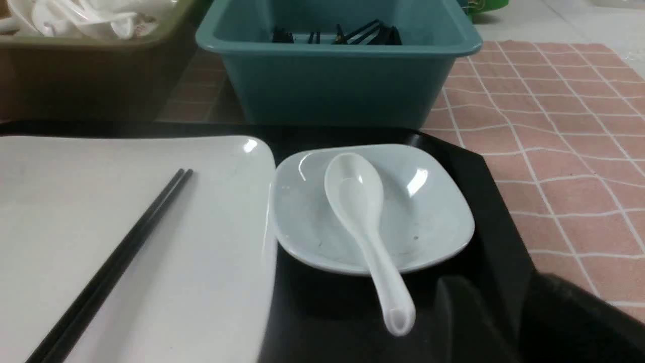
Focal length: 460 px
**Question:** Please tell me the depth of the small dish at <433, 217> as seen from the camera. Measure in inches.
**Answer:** 11.9

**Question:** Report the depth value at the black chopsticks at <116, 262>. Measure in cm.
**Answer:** 28.0

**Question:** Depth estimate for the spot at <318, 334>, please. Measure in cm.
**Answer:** 24.8

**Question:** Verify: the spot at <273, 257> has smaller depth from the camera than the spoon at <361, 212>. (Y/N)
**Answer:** Y

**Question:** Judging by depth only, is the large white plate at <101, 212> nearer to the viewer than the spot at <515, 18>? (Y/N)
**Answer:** Y

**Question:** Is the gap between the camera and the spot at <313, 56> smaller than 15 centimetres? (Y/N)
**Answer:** N

